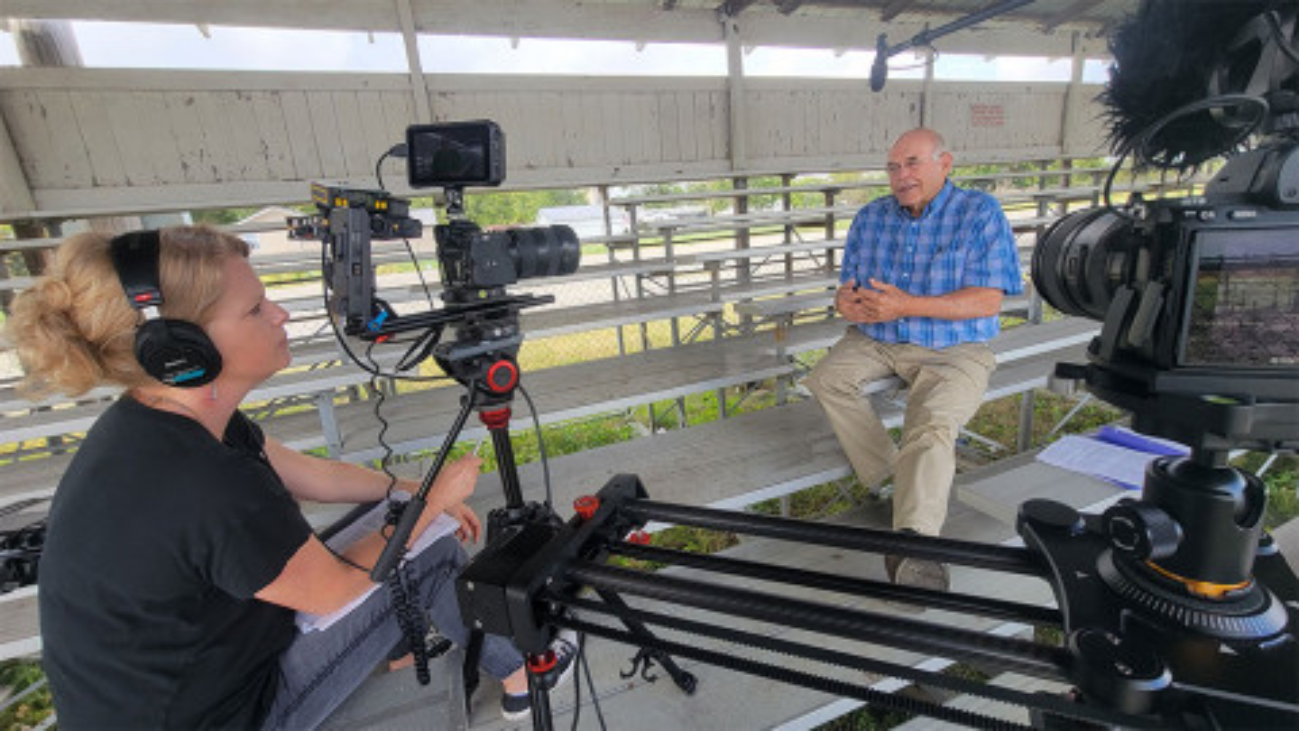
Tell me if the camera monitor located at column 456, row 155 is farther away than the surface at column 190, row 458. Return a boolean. True
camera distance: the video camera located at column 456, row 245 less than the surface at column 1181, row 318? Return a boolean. False
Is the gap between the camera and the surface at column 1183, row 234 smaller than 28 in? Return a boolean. True
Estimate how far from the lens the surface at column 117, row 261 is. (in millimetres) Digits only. 677
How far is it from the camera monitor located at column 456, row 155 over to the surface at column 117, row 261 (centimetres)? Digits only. 38
